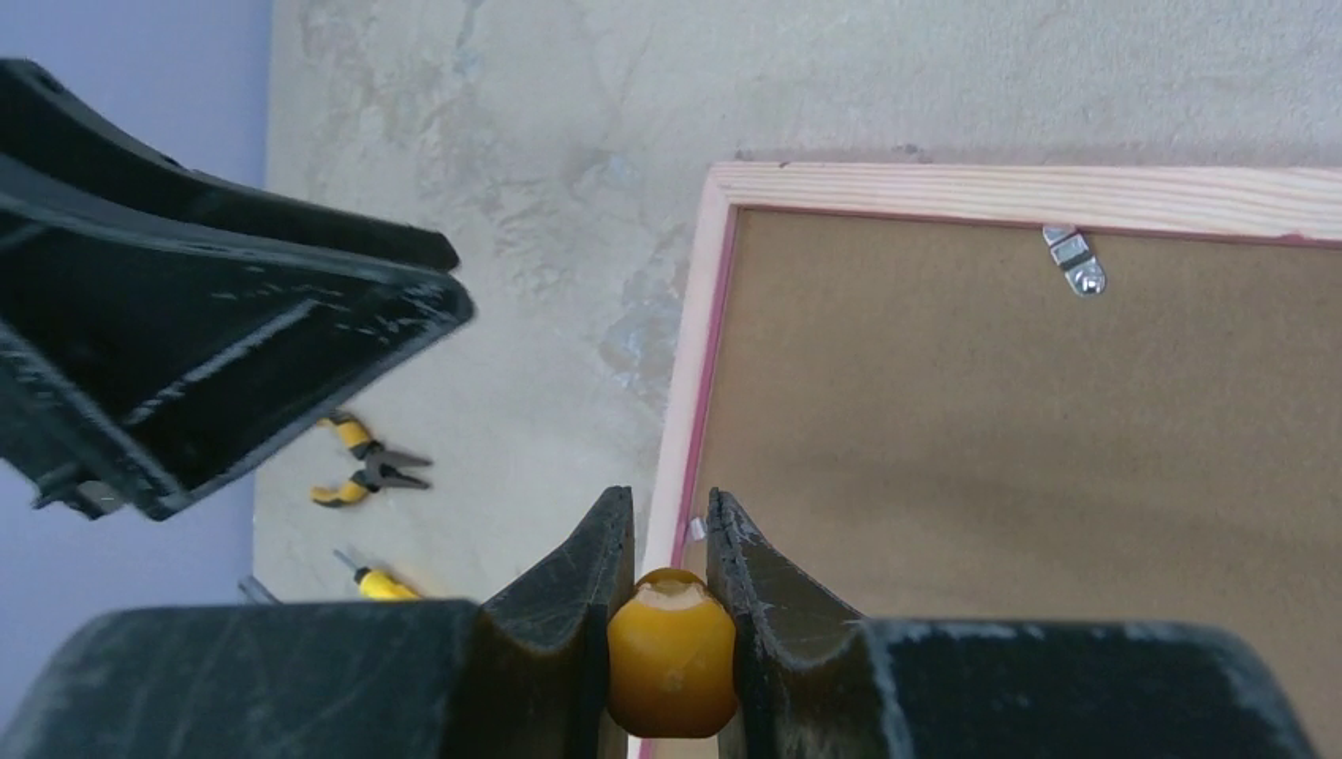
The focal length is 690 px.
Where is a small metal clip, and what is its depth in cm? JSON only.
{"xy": [1073, 256], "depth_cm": 17.2}
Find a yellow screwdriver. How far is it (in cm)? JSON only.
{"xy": [371, 576], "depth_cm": 45.1}
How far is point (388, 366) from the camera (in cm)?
17.4
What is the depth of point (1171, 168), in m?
0.15
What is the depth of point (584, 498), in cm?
32.2
